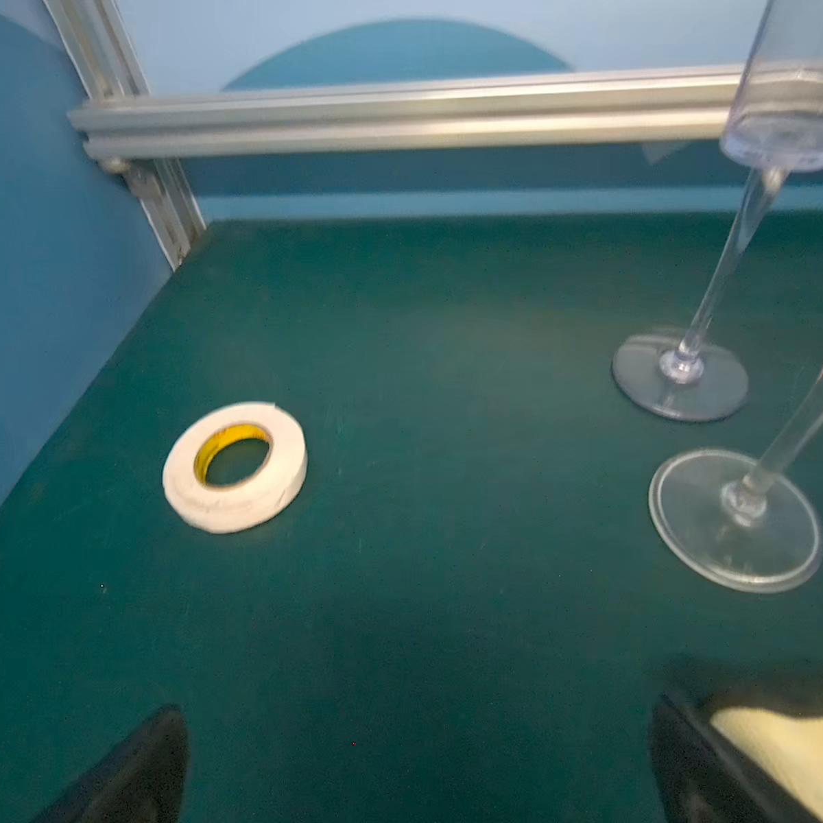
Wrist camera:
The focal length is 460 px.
The breadth of the tape roll near 223,509 is about 73 mm.
The segment joining the tape roll near 223,509 and the stem near 680,364 has a length of 259 mm.
The tape roll near 223,509 is at a depth of 225 mm.
